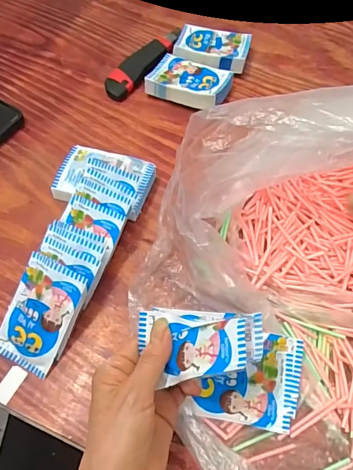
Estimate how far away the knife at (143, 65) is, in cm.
60.1
